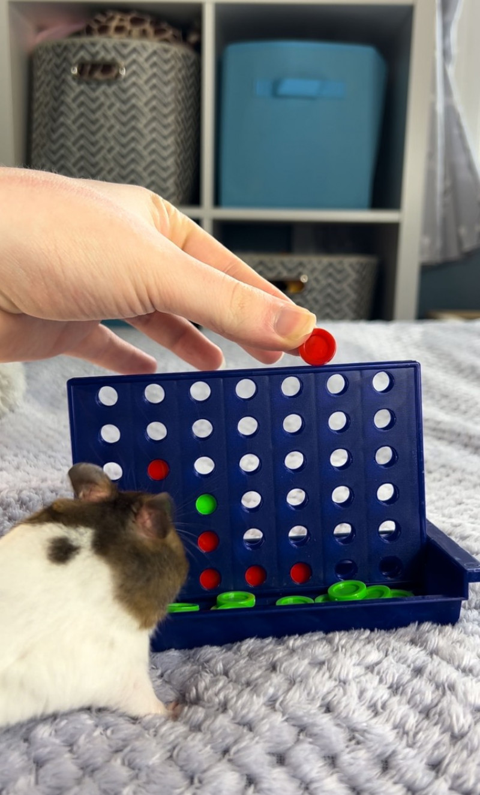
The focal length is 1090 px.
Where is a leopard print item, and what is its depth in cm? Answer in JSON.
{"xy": [131, 27], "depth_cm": 185.3}
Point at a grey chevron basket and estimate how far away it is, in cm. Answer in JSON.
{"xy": [118, 113], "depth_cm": 185.2}
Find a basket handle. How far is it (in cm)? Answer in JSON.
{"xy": [99, 71], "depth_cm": 182.6}
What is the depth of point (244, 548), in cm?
105.8
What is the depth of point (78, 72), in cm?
182.7
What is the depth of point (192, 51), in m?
1.898
